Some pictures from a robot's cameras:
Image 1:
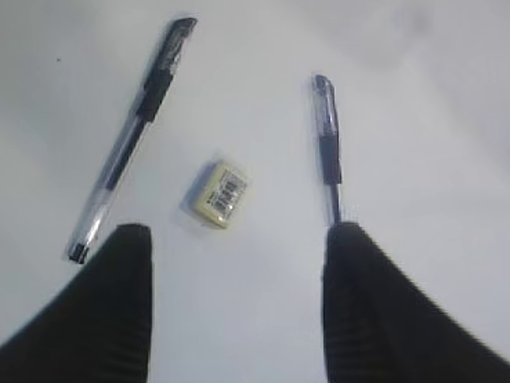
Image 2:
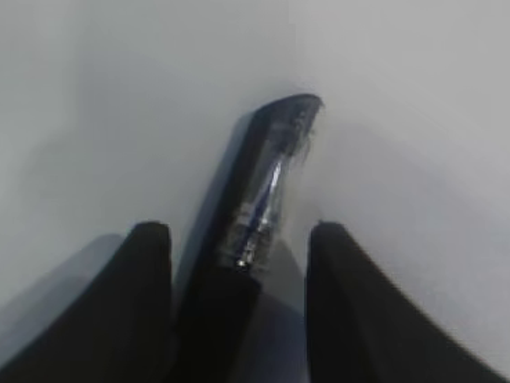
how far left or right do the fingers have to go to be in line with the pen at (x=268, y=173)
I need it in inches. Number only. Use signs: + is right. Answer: 0.2
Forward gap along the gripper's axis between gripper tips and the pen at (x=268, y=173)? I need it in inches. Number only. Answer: 0.5
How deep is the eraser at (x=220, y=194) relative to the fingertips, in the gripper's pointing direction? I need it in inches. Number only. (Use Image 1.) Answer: 8.9
